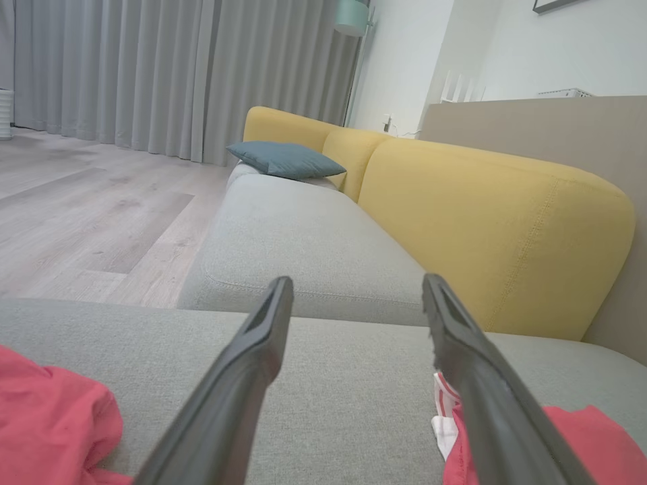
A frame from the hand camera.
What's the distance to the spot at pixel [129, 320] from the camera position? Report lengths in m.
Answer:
about 0.392 m
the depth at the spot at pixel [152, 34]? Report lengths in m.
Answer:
about 3.116 m
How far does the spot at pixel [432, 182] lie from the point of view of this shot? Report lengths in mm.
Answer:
about 980 mm
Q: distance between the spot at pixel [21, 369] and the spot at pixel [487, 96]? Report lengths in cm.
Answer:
about 193.4 cm
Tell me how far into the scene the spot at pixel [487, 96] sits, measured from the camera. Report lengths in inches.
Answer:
about 64.1 in
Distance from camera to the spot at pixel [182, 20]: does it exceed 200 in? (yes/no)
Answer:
no
